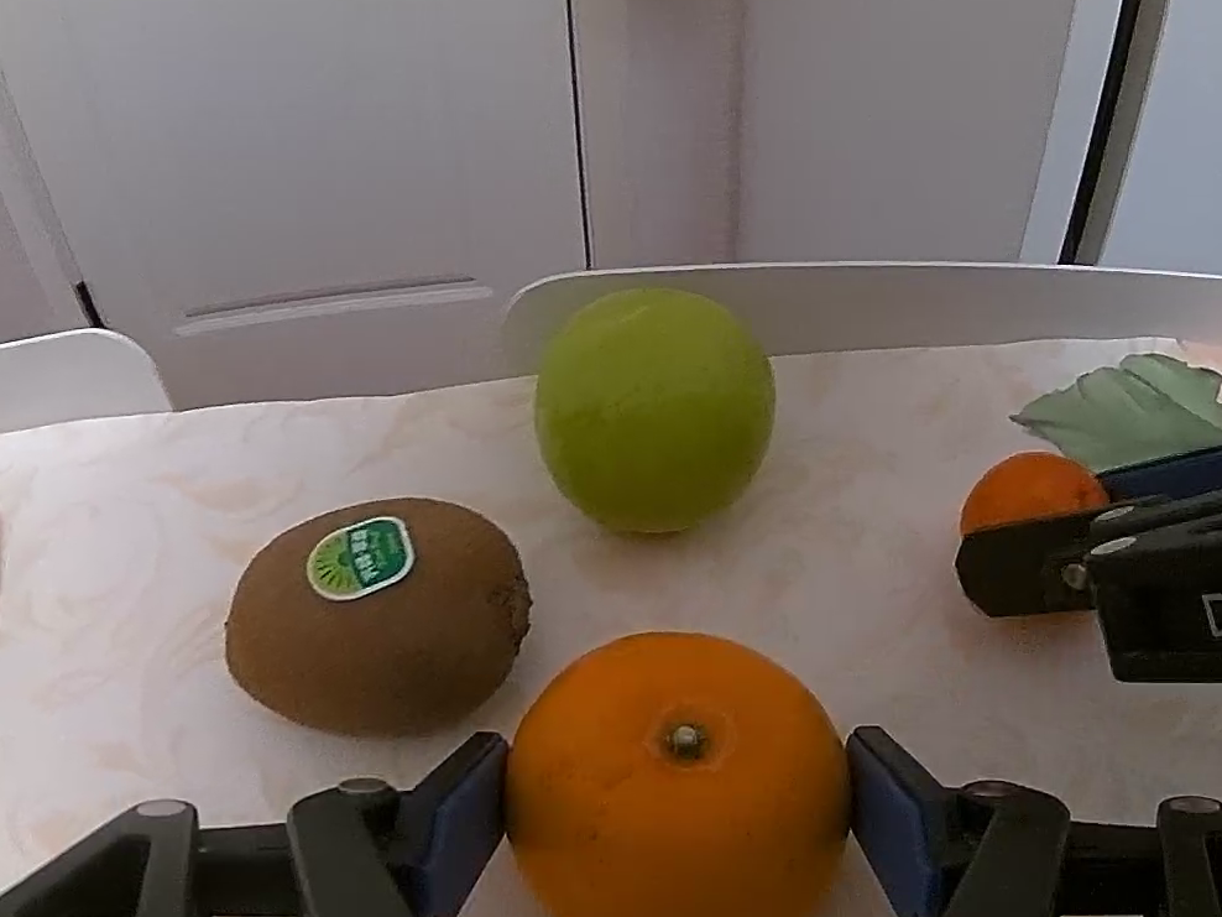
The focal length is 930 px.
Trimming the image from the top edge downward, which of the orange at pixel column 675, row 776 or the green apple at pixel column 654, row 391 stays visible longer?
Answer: The orange
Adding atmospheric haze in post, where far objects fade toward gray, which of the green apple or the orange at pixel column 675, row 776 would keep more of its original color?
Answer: The orange
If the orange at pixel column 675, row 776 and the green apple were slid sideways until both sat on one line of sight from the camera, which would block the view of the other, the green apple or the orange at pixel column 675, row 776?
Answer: The orange
